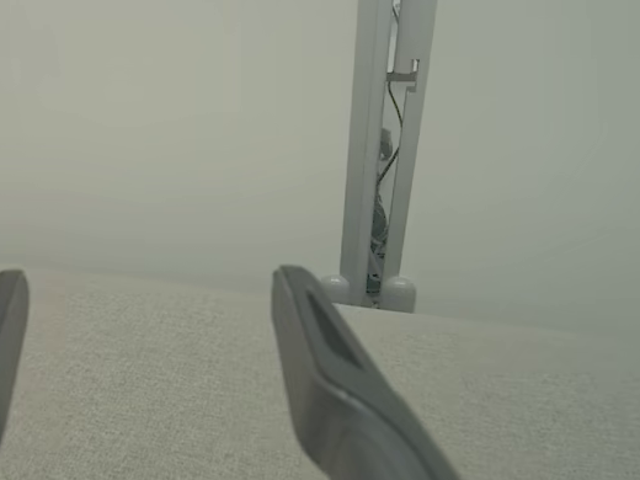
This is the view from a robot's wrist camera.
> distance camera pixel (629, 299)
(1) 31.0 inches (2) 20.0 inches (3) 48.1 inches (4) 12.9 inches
1
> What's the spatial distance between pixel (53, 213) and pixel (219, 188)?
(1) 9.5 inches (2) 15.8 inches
1
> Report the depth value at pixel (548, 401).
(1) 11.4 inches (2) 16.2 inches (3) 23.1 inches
2
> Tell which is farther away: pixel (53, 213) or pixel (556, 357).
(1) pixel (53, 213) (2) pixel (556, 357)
1
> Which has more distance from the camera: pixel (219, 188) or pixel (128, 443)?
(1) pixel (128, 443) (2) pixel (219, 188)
2
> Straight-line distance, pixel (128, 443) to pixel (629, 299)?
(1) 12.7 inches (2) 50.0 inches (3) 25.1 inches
3
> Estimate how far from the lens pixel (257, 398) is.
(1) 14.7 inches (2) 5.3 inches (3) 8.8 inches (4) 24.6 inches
1
